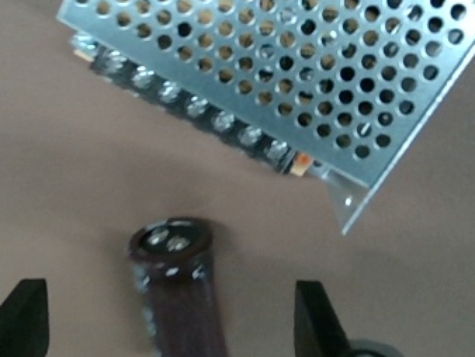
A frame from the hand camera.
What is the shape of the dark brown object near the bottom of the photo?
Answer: Cylindrical
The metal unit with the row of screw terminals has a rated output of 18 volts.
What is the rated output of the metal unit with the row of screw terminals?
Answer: Its rated output is 18 volts.
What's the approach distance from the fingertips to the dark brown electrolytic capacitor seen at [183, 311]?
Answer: 0.019 meters
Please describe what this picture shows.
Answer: The picture shows a perforated metal unit with a row of screw terminals and a dark brown component with two metal terminals on a brownish surface, with black gripper parts at the lower edge.
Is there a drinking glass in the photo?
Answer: No, there is no drinking glass in the photo.
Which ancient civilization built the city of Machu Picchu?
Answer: Machu Picchu was built by the Inca civilization.
